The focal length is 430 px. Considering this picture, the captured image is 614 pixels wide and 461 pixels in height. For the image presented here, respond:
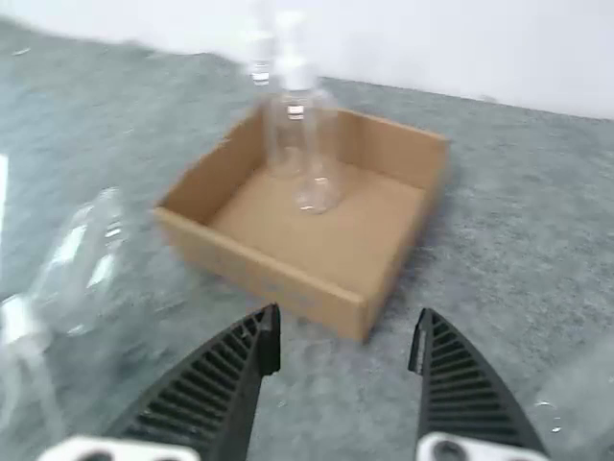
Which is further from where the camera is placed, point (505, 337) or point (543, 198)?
point (543, 198)

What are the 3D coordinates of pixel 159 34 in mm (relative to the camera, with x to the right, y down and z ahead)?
(-227, -287, 632)

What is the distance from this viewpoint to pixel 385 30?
52.5 centimetres

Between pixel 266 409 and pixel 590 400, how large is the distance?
0.220m

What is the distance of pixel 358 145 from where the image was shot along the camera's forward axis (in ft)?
1.438

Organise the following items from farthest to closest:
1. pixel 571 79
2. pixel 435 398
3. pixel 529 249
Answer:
1. pixel 571 79
2. pixel 529 249
3. pixel 435 398

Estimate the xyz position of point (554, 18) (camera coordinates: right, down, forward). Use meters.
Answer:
(0.253, -0.225, 0.457)

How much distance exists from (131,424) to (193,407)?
0.039ft

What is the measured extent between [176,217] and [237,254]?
0.215ft

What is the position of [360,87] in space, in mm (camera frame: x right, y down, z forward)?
(59, -188, 566)

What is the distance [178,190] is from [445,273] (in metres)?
0.240

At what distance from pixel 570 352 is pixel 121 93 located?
0.580m

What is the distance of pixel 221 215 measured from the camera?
1.420ft

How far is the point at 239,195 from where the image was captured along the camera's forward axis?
449 millimetres

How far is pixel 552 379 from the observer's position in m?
0.303

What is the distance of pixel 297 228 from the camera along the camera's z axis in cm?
41.8

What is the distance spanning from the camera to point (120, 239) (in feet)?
1.340

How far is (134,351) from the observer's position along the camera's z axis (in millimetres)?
340

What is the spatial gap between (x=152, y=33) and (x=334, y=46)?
0.910 ft

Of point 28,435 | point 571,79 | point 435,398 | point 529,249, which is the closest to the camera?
point 435,398

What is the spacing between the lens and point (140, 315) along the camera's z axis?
358 millimetres

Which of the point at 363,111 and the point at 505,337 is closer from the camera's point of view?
the point at 505,337

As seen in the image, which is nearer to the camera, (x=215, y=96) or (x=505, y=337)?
(x=505, y=337)
